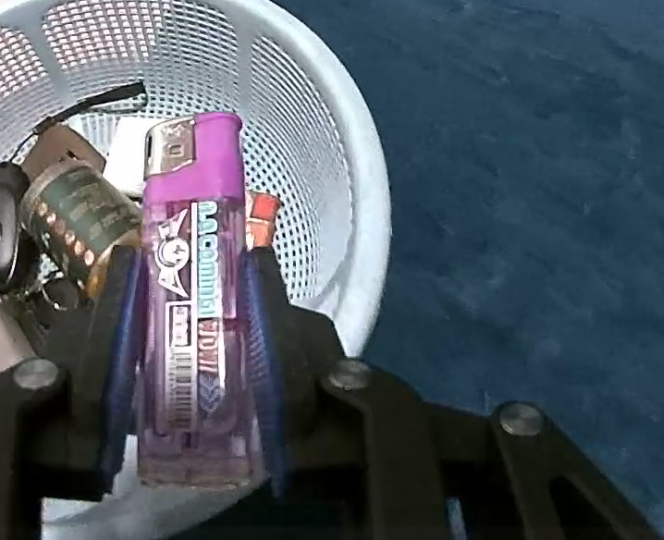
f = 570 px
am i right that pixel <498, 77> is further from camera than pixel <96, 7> Yes
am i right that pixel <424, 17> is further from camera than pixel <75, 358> Yes
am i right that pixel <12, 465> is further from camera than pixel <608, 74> No
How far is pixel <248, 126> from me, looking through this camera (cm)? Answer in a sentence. In this image, the depth of pixel <248, 126> is roughly 26.8 centimeters.
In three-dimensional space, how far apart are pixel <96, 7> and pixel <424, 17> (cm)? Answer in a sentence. The Euclidean distance from pixel <96, 7> to pixel <424, 17> measures 18.6 centimeters.
